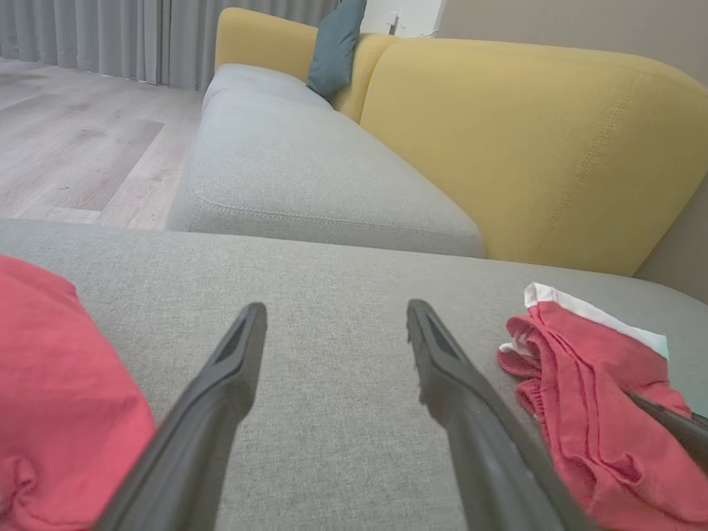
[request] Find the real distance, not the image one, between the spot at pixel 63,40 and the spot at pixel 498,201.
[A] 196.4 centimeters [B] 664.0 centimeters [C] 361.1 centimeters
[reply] C
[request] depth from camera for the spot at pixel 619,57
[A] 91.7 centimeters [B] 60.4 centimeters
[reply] B
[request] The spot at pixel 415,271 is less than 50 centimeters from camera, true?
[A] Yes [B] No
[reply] A
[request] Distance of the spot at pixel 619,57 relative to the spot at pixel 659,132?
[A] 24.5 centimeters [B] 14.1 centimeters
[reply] B
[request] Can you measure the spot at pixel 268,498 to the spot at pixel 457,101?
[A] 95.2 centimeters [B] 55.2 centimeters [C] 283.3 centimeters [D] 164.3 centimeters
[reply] A
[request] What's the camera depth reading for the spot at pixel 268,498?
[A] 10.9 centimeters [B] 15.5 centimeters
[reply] B
